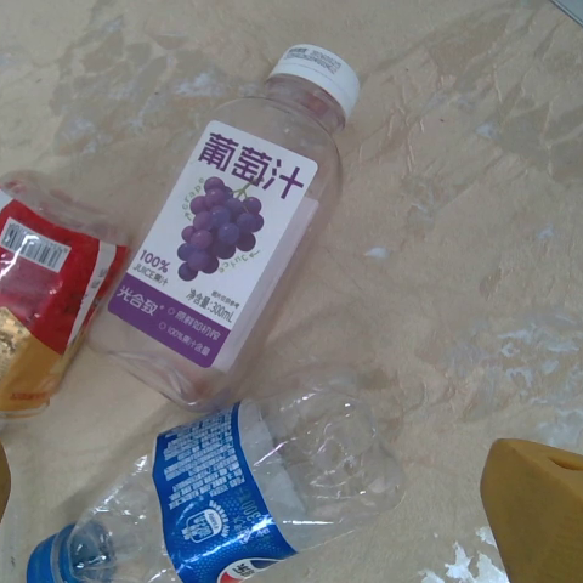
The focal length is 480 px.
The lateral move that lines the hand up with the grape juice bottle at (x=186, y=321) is two centimetres left.
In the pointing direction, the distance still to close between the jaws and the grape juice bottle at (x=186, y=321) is nine centimetres.
